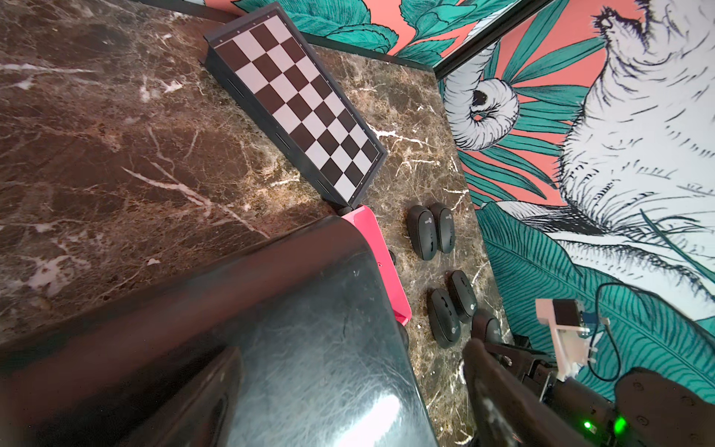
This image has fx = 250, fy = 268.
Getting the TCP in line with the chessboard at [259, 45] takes 11.1 centimeters left and 12.4 centimeters up.
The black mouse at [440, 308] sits 38.4 centimeters from the gripper's fingertips.
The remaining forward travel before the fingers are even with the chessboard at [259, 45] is 29.5 centimeters.
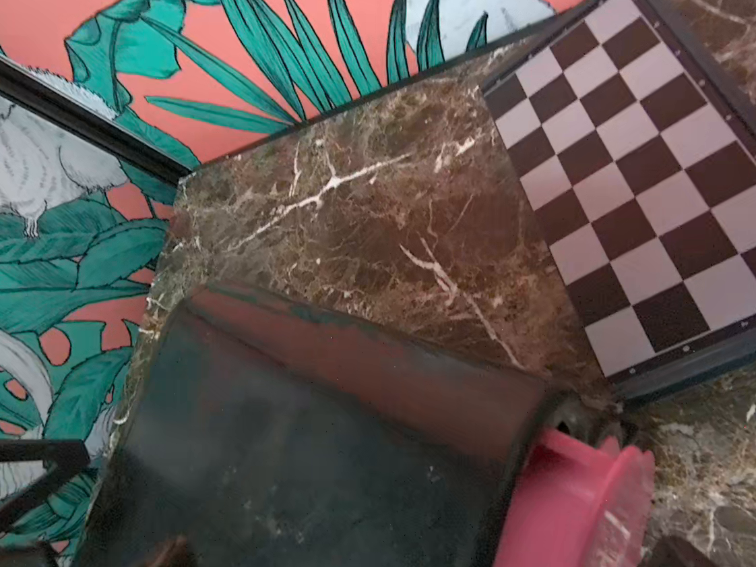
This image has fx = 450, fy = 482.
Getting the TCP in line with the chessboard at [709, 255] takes 14.9 centimeters right and 0.2 centimeters up.
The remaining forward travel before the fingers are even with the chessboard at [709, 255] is 15.8 centimeters.
